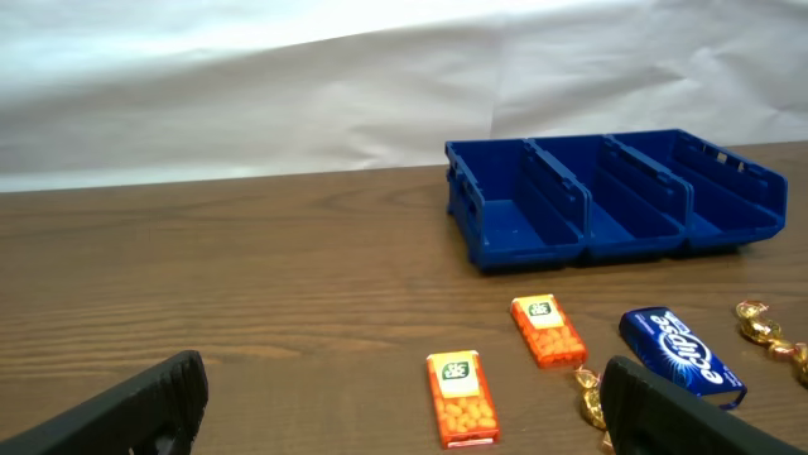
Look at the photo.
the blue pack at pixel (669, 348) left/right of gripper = right
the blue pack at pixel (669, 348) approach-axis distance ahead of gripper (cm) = 16
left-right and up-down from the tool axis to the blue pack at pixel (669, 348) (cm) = right: 18; down: 13
